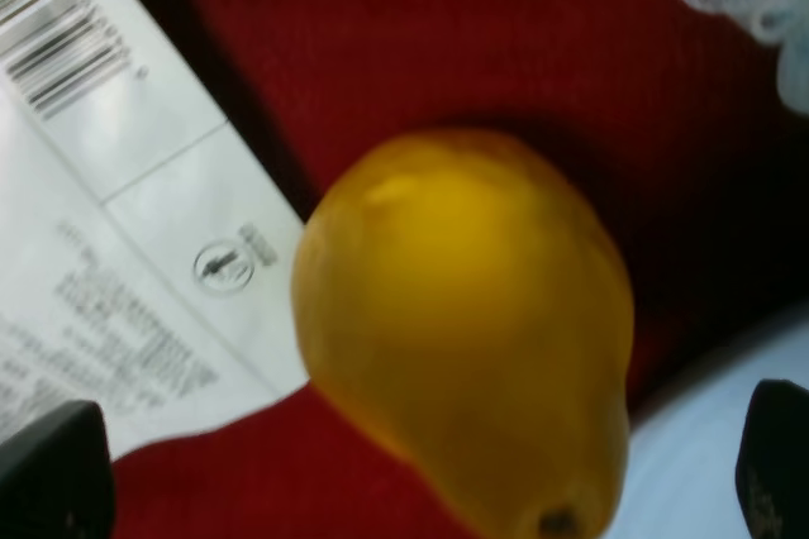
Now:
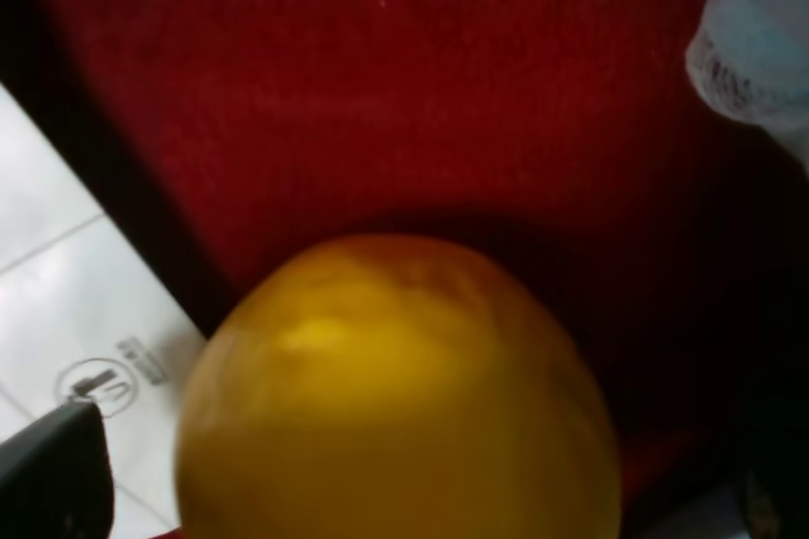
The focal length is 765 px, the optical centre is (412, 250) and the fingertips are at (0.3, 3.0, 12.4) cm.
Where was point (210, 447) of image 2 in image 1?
[323, 277]
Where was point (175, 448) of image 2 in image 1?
[293, 295]
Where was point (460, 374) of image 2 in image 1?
[504, 207]
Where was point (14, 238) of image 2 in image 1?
[160, 143]
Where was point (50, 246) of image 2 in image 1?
[188, 148]
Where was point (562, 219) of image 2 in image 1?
[582, 115]
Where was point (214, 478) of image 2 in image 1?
[327, 300]
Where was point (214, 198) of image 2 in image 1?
[305, 116]
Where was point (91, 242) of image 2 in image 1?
[218, 145]
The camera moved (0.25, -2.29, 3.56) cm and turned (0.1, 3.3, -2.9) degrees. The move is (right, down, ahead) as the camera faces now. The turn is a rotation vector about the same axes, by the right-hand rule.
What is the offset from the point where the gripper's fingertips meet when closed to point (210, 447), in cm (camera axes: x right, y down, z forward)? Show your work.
Match in image 1: (323, 277)
Lens distortion: small
Without the rotation = (323, 277) rotated by (-0.1, -3.3, 2.9) degrees = (277, 273)
Disparity in y = 273 − 447 = -174 px
Pixels from centre = 273 − 250 = 23 px
Depth = (focal length × move down − pixels from centre × move ahead) / disparity = (765 × (-2.29) − 23 × 3.56) / (-174) = (-1751.85 − 81.88) / (-174) = -1833.73 / (-174) = 10.5 cm
Right of the camera = (x − centre x) × depth / focal length = (210 − 412) × 10.5 / 765 = -2.8 cm
Down from the camera = (y − centre y) × depth / focal length = (447 − 250) × 10.5 / 765 = 2.7 cm
From the fingertips = (right, down, depth) − fingertips = (-2.8, 2.7, 10.5) − (0.3, 3.0, 12.4) = (-3.1, -0.3, -1.9) cm
Would the fingertips close on that exact spot? maybe
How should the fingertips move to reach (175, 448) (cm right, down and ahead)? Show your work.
Match in image 1: (293, 295)
Lens distortion: small
Without the rotation = (293, 295) rotated by (-0.1, -3.3, 2.9) degrees = (245, 290)
Disparity in y = 290 − 448 = -158 px
Pixels from centre = 290 − 250 = 40 px
Depth = (focal length × move down − pixels from centre × move ahead) / disparity = (765 × (-2.29) − 40 × 3.56) / (-158) = (-1751.85 − 142.4) / (-158) = -1894.25 / (-158) = 12.0 cm
Right of the camera = (x − centre x) × depth / focal length = (175 − 412) × 12.0 / 765 = -3.7 cm
Down from the camera = (y − centre y) × depth / focal length = (448 − 250) × 12.0 / 765 = 3.1 cm
From the fingertips = (right, down, depth) − fingertips = (-3.7, 3.1, 12.0) − (0.3, 3.0, 12.4) = (-4.0, 0.1, -0.4) cm
Would the fingertips close on that exact spot? maybe
